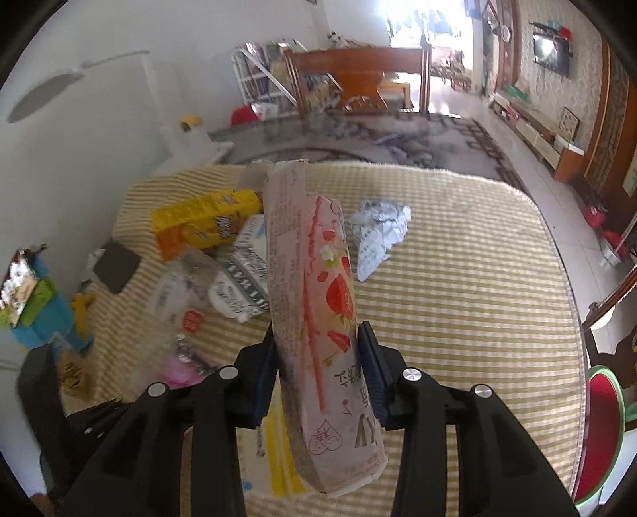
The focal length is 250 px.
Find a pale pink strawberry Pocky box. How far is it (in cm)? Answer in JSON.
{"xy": [333, 426], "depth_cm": 8.9}
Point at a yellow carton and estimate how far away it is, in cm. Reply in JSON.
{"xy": [211, 219], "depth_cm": 25.7}
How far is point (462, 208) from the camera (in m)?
0.286
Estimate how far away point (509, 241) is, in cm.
24.2
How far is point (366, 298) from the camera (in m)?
0.237
